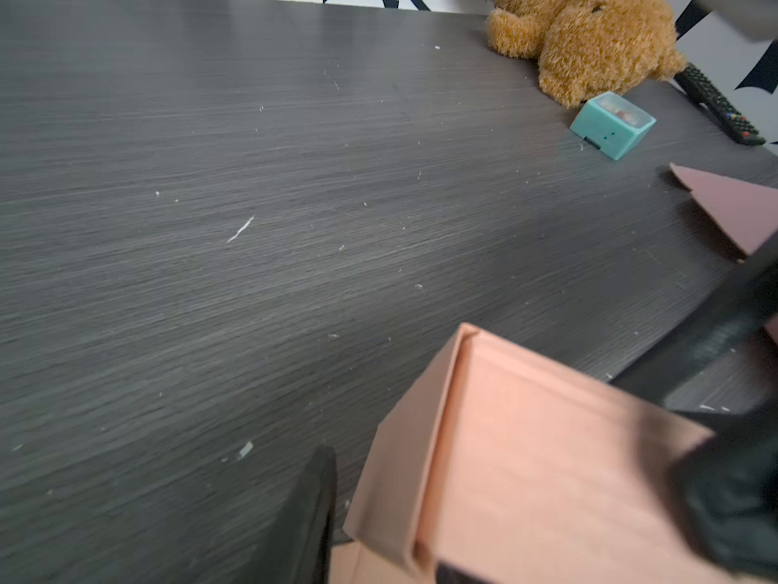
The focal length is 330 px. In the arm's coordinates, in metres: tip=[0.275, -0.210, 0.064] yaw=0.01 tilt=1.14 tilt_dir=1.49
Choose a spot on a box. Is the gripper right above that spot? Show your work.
Box: pixel (514, 483)
Going straight down, the gripper lands at: (351, 494)
Offset right in the image ≈ 0.019 m
Offset up in the image ≈ -0.009 m (measured parallel to the ground, though from here the point appears above the landing spot)
Image right, in the arm's axes = (cos(yaw), sin(yaw)) = (cos(0.01), sin(0.01)) = (1.000, 0.010)
Image up, in the arm's axes = (-sin(yaw), cos(yaw)) = (-0.010, 1.000)
Move = offset right × image right + offset up × image up = 0.019 × (1.000, 0.010) + (-0.009) × (-0.010, 1.000) = (0.019, -0.009) m
Target = tip + move = (0.275, -0.210) + (0.019, -0.009) = (0.294, -0.219) m
Distance to move = √(0.019² + (-0.009)²) = 0.021 m
Lined up (within 0.02 m)? 0.021 ≥ 0.02, so no
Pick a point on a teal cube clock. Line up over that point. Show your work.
Teal cube clock: pixel (611, 122)
Going straight down, the gripper lands at: (351, 494)
Offset right in the image ≈ 0.246 m
Offset up in the image ≈ 0.297 m
Image right, in the arm's axes = (cos(yaw), sin(yaw)) = (cos(0.01), sin(0.01)) = (1.000, 0.010)
Image up, in the arm's axes = (-sin(yaw), cos(yaw)) = (-0.010, 1.000)
Move = offset right × image right + offset up × image up = 0.246 × (1.000, 0.010) + 0.297 × (-0.010, 1.000) = (0.243, 0.299) m
Target = tip + move = (0.275, -0.210) + (0.243, 0.299) = (0.518, 0.089) m
Distance to move = √(0.243² + 0.299²) = 0.385 m
Lined up to begin with (within 0.02 m)? 0.385 ≥ 0.02, so no
